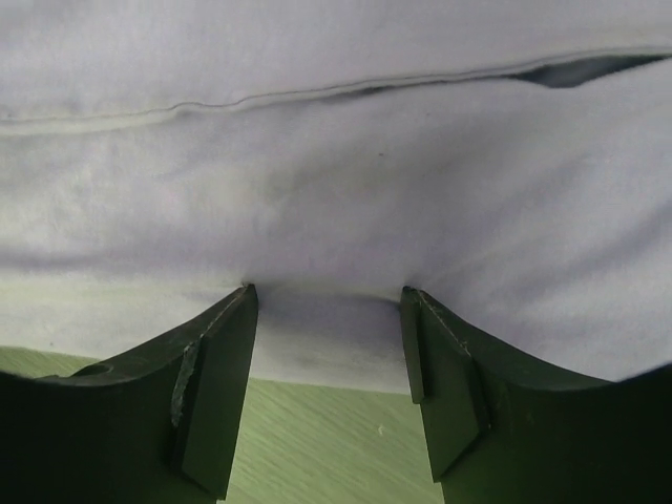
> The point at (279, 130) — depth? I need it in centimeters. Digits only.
14.0
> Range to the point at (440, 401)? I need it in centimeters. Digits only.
10.6
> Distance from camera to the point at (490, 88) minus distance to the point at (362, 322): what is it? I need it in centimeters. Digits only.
-2.9
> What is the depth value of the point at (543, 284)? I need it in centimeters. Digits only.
13.9
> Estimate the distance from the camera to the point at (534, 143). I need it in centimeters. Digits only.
12.8
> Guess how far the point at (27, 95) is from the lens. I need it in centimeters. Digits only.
14.9
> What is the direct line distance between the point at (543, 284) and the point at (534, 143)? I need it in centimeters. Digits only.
4.7
